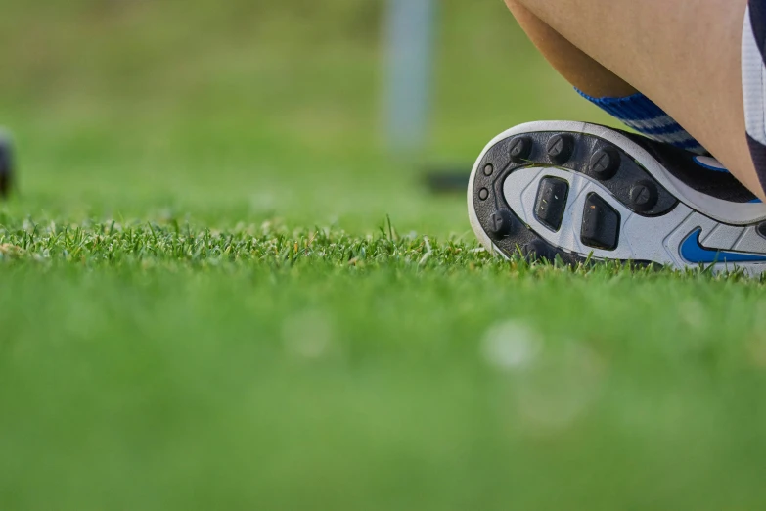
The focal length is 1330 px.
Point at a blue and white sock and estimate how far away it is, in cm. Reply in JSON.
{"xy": [648, 120], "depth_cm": 77.3}
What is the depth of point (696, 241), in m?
0.76
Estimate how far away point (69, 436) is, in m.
0.60
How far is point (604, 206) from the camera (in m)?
0.76
